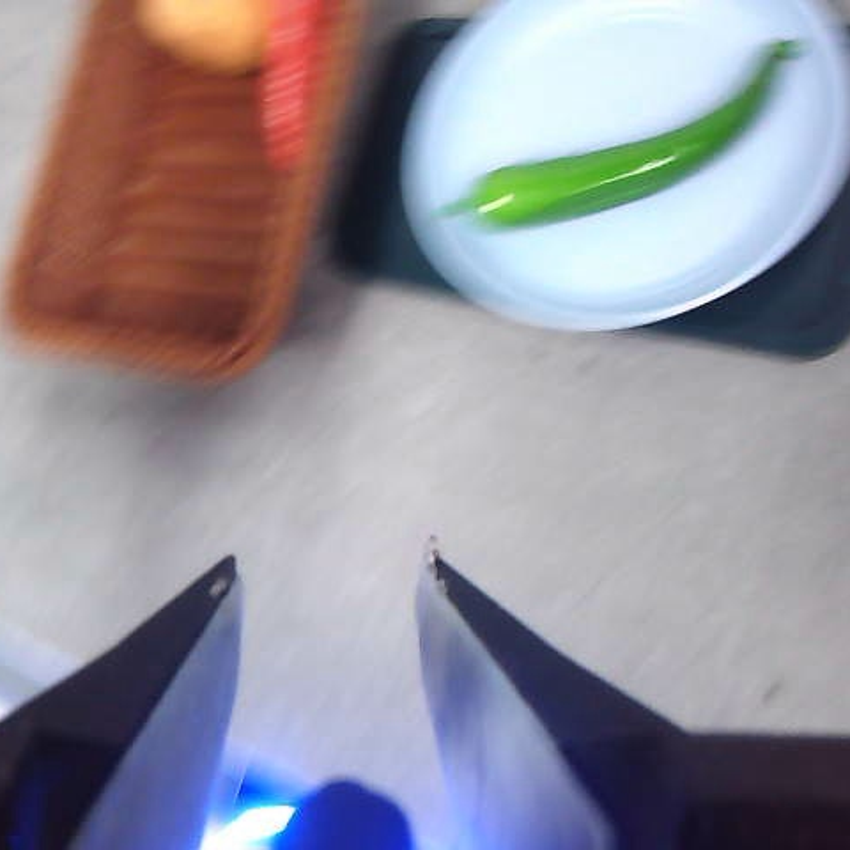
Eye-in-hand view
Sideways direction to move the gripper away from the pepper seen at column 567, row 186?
left
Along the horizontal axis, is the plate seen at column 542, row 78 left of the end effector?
No
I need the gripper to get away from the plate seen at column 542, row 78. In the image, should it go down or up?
down
